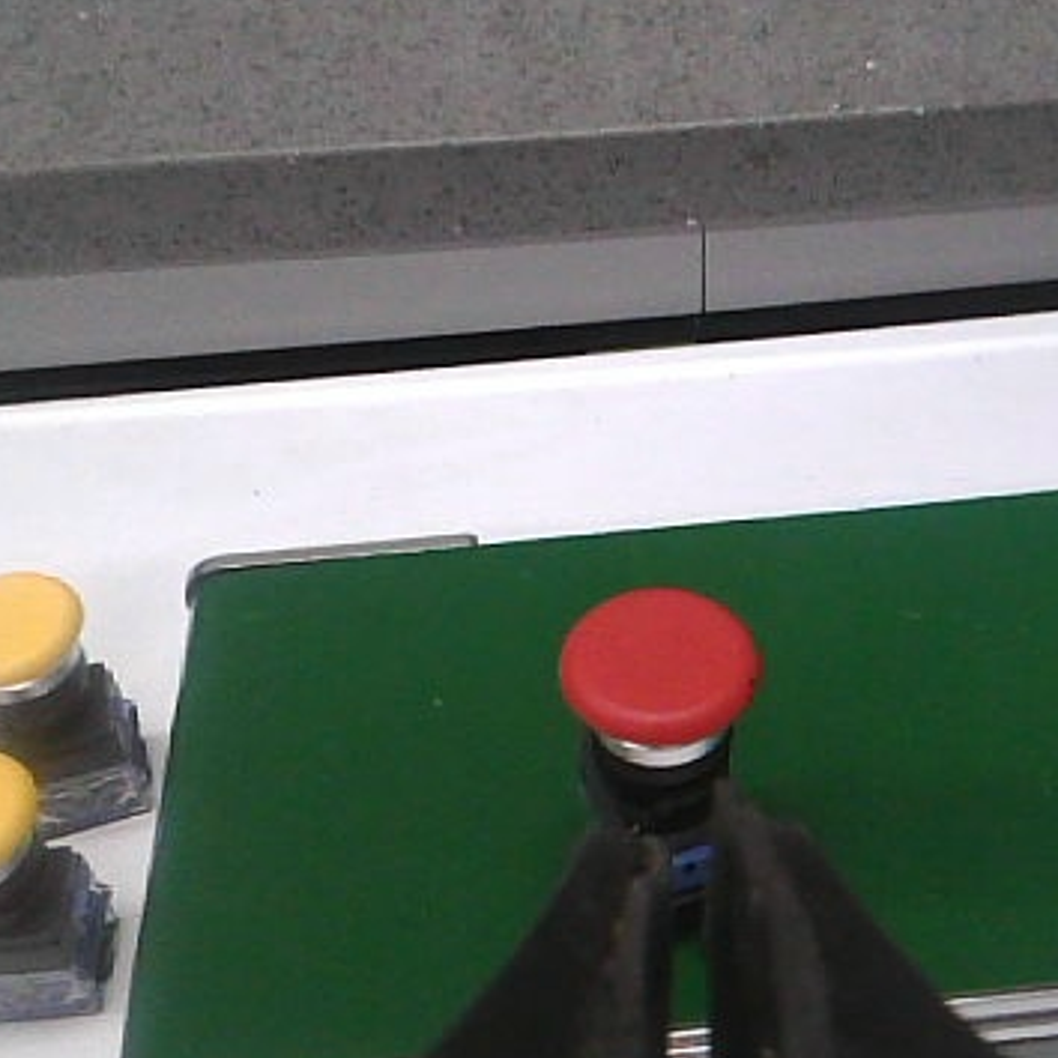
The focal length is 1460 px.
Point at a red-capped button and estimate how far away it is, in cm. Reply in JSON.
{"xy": [659, 661], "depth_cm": 29.7}
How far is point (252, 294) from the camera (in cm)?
54.3
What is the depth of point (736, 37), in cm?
54.2
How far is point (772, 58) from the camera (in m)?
0.531
